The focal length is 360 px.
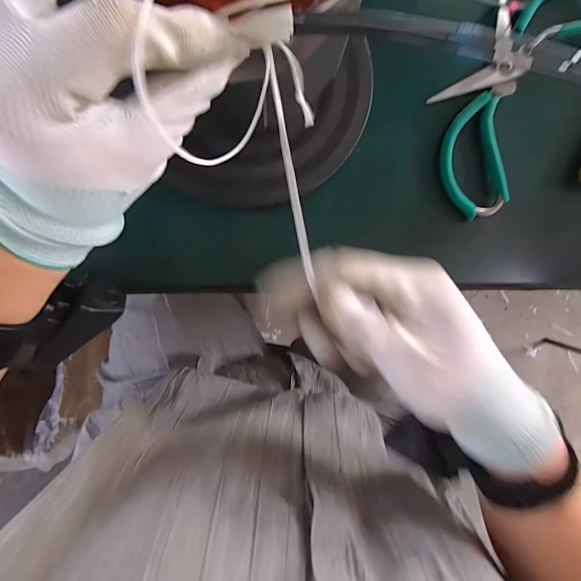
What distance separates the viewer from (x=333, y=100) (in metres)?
0.27

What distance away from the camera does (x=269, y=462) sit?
268 millimetres

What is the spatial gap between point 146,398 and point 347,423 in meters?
0.18

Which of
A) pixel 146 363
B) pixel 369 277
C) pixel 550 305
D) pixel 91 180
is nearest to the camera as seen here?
pixel 91 180

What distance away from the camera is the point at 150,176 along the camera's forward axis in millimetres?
166

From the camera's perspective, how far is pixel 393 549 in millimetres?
228

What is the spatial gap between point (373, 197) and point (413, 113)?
7.8cm

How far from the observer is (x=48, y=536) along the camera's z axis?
8.51 inches

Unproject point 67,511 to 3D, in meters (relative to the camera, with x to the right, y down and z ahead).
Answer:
(-0.131, 0.128, 0.231)

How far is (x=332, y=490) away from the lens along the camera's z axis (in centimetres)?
25.8

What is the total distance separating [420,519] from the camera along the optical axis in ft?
0.84

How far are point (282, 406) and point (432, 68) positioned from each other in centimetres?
30.8

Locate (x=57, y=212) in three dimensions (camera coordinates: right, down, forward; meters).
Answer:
(-0.103, -0.036, 0.158)

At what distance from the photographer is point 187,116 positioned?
15.6 cm

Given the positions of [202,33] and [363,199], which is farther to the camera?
[363,199]

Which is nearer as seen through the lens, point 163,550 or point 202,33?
point 202,33

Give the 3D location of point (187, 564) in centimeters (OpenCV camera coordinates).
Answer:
(-4.8, 12.8, 18.7)

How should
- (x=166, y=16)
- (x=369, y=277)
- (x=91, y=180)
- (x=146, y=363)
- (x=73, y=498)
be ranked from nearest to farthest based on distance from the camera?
(x=166, y=16)
(x=91, y=180)
(x=369, y=277)
(x=73, y=498)
(x=146, y=363)

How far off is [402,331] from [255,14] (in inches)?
6.08

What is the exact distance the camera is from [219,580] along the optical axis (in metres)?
0.19

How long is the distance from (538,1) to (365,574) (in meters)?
0.42

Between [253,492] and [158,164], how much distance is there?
0.20 meters

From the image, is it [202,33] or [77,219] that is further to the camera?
[77,219]
